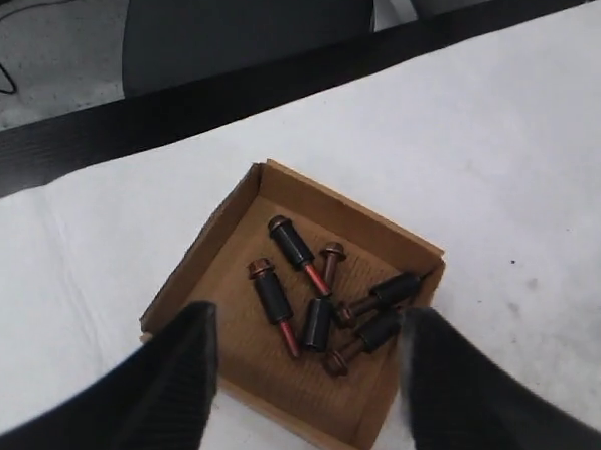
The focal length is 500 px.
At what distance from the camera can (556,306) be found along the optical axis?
1.294 feet

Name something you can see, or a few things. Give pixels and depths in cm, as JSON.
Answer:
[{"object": "box", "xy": [215, 249], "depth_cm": 36.6}]

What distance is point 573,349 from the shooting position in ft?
1.252

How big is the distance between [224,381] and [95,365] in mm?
91

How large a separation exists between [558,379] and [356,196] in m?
0.200

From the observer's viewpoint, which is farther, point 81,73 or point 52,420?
point 81,73

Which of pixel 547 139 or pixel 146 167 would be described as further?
pixel 547 139

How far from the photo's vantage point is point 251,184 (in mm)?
377

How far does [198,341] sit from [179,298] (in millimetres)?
253

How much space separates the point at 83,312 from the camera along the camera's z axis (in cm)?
34.0

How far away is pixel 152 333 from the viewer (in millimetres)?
319

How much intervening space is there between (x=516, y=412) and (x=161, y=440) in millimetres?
54

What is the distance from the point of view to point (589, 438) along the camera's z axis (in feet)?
0.225

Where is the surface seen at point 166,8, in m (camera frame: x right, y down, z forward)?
(-0.222, -0.360, 0.821)

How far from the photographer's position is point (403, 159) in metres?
0.433

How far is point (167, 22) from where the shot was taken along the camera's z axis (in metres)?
0.807

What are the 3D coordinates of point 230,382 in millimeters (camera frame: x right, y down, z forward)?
(-42, 94, 303)
